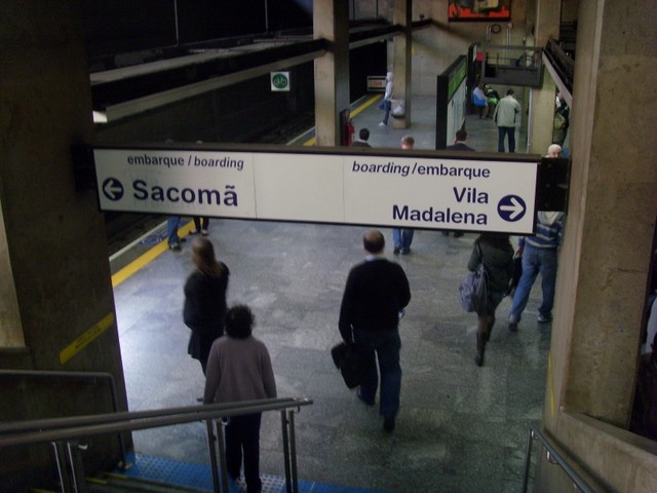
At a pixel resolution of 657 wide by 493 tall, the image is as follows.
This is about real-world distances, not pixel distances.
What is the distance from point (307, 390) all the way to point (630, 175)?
338 centimetres

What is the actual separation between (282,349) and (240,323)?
239 centimetres

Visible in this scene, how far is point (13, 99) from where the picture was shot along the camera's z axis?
11.6 feet

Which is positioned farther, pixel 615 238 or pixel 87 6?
pixel 87 6

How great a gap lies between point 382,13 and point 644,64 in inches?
903

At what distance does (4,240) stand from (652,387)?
3.62 m

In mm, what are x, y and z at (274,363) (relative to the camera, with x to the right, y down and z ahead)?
(-468, 1012, 6055)

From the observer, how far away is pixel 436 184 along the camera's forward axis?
144 inches

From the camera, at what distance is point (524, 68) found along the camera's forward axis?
1253cm

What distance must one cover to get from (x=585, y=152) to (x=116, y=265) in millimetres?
6646

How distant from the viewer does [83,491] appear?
313 cm

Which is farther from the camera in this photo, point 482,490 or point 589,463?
point 482,490

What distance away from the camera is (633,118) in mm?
2932

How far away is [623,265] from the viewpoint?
316 cm

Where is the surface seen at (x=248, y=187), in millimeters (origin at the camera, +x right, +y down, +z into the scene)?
(-449, -333, 3932)

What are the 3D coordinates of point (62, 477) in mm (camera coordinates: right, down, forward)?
(-1122, 971, 2936)

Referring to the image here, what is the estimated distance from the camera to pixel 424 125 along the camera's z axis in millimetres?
17859

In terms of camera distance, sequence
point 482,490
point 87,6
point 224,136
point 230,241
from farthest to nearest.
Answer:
1. point 224,136
2. point 87,6
3. point 230,241
4. point 482,490

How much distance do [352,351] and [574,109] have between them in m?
2.23

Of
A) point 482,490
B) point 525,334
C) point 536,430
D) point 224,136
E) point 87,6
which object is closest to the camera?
point 536,430

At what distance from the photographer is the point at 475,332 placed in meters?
6.52

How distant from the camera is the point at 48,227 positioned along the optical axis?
3.91m

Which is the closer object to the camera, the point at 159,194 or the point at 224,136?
the point at 159,194
